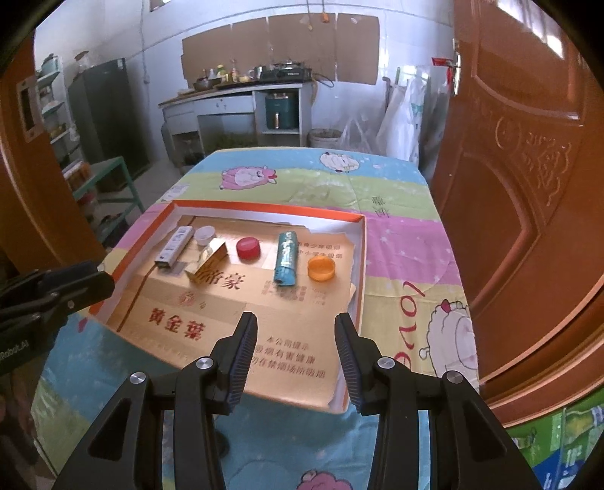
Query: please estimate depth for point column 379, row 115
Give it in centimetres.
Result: Around 158.7cm.
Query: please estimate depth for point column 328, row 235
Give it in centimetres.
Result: Around 30.4cm.
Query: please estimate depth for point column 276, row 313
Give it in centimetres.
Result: Around 22.7cm.
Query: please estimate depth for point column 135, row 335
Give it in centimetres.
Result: Around 20.8cm.
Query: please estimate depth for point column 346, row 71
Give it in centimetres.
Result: Around 140.6cm.
